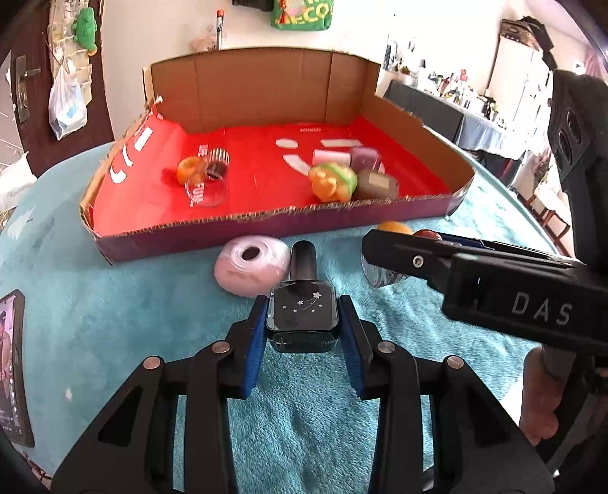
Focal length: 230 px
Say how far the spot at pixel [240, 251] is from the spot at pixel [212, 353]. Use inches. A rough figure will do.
3 inches.
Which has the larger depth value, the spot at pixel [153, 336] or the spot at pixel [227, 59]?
The spot at pixel [227, 59].
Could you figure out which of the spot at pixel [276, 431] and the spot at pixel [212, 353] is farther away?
The spot at pixel [276, 431].
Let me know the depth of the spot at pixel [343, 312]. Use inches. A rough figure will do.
4 inches.
